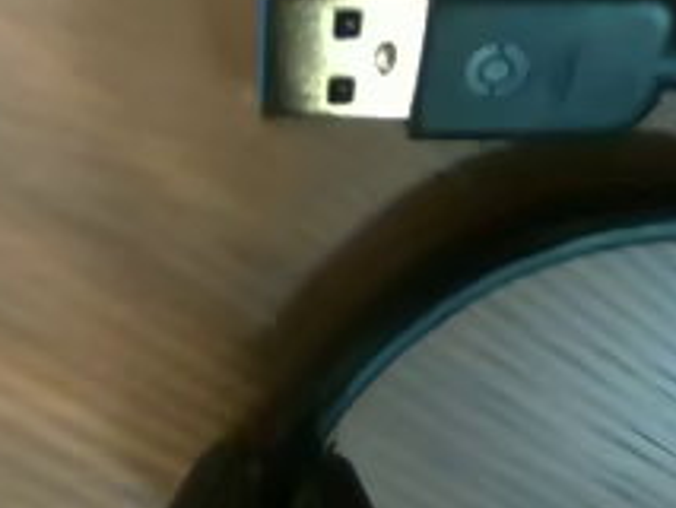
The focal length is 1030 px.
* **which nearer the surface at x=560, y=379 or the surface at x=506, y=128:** the surface at x=506, y=128
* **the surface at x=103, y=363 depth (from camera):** 9.3 cm
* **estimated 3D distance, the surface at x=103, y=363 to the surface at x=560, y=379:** 4.4 cm
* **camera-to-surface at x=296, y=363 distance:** 9.7 cm
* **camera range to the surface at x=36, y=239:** 8.7 cm
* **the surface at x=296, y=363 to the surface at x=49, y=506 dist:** 2.7 cm
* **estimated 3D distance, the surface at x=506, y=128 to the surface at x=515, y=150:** 1.0 cm
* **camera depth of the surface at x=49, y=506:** 9.9 cm
